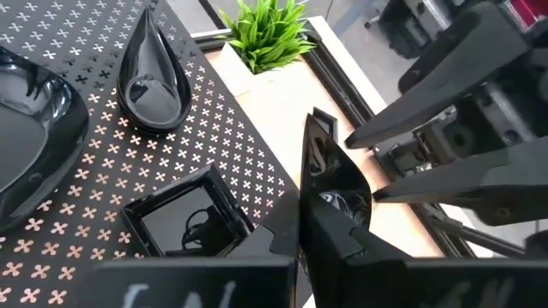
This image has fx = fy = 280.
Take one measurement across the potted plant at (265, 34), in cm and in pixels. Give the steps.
True size ≈ 13.3 cm
Edges: (219, 56), (301, 18)
Size in the image = √((301 - 219)² + (56 - 18)²) = 90 px
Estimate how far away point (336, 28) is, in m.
2.045
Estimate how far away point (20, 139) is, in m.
0.149
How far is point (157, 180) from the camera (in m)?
0.195
